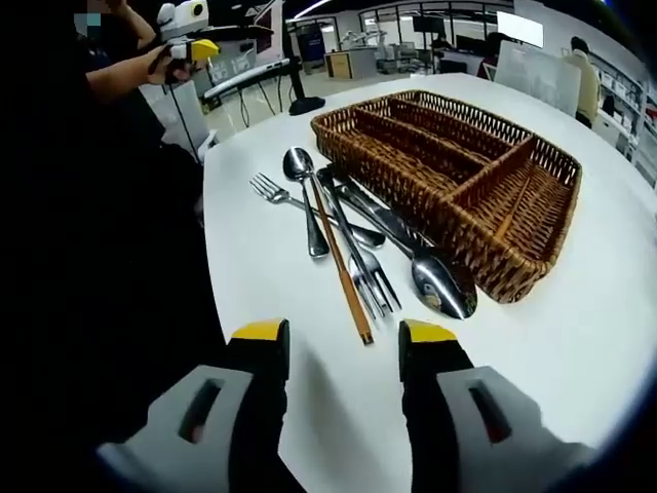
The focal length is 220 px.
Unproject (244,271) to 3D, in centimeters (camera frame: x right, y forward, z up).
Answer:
(-9.4, 19.9, -4.2)

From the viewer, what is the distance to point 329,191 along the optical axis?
9.89 inches

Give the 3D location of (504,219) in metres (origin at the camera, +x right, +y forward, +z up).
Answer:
(0.169, 0.176, 0.010)

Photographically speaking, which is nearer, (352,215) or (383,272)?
(383,272)

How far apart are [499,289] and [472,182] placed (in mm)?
93

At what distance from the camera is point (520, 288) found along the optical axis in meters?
0.111

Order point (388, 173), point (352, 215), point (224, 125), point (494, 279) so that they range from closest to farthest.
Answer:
point (494, 279), point (388, 173), point (352, 215), point (224, 125)

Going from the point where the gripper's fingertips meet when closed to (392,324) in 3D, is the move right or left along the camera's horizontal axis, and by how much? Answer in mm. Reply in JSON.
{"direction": "right", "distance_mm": 26}

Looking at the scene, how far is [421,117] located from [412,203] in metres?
0.218

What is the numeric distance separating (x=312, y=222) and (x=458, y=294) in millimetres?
153

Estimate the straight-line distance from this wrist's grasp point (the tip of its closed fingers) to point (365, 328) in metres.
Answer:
0.019

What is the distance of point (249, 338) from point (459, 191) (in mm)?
175

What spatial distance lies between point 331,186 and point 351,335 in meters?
0.173

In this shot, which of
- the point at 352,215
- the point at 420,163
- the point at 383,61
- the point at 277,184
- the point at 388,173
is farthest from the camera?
the point at 383,61

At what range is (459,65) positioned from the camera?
2789 millimetres

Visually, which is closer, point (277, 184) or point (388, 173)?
point (388, 173)

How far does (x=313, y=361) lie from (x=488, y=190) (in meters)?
0.232

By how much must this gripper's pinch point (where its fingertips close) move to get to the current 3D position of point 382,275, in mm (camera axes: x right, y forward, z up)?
(23, 40, 18)

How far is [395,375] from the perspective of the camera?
0.114 metres

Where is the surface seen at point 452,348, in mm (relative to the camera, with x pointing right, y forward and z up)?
(47, 72, -50)

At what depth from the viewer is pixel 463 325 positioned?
12.8cm

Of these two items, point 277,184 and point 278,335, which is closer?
point 278,335

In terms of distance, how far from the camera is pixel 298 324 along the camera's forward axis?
5.95 inches

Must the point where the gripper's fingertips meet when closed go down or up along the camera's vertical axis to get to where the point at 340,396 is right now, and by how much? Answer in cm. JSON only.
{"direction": "down", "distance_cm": 5.3}

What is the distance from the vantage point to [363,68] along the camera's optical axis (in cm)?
399.5

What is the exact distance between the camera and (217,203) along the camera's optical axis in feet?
0.965

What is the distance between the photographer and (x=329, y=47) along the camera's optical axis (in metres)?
4.373
